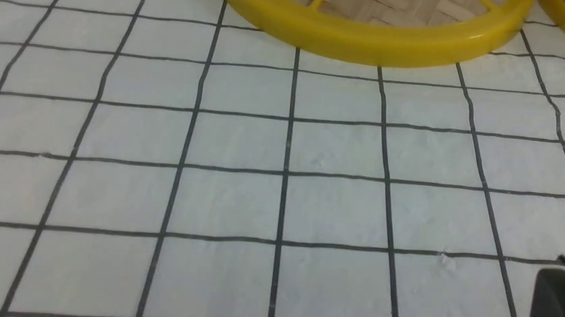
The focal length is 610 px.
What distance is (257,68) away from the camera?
1.115 feet

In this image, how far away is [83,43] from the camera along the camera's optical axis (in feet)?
1.131

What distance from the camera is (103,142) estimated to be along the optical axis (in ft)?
0.961

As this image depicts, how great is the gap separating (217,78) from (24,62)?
98mm

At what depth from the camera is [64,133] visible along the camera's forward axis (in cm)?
29.6

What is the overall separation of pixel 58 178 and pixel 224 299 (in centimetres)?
9.6

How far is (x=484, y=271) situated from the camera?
0.826 ft

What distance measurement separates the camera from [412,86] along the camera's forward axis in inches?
13.28

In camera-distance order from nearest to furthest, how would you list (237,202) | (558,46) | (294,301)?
(294,301), (237,202), (558,46)

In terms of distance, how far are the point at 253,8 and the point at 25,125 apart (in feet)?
0.465

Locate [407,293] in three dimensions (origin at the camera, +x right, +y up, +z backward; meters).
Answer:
(0.050, -0.055, -0.242)

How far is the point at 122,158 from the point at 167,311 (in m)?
0.085

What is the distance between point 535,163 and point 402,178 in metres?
0.072

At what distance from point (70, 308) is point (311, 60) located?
0.613 ft

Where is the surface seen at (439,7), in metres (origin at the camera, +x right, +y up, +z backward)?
(0.095, 0.091, -0.361)

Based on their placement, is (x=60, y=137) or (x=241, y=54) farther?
(x=241, y=54)

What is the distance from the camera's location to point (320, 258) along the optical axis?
25.2 cm

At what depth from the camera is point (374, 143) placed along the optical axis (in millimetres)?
303

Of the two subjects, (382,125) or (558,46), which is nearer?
(382,125)

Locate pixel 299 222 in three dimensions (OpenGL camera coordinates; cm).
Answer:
(0.8, -2.8, -26.5)

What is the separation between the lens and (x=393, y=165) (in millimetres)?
293

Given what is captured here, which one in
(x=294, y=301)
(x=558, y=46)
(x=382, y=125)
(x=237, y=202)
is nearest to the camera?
(x=294, y=301)

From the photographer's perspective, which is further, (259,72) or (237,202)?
(259,72)
